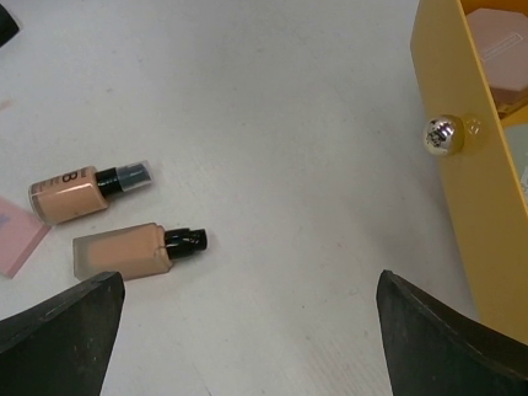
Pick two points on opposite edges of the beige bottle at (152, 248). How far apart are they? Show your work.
True size ≈ 10.1 cm
Edges: (73, 263), (206, 239)
Size in the image = √((206 - 73)² + (263 - 239)²) = 135 px
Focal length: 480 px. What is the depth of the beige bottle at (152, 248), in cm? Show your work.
Distance from the camera = focal length × true size / size in the image = 480 × 10.1 / 135 = 35.9 cm
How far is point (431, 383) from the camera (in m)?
0.104
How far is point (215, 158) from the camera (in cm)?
42.3
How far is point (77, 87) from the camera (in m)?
0.464
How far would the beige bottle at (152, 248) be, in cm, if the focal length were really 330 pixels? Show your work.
Distance from the camera = focal length × true size / size in the image = 330 × 10.1 / 135 = 24.7 cm
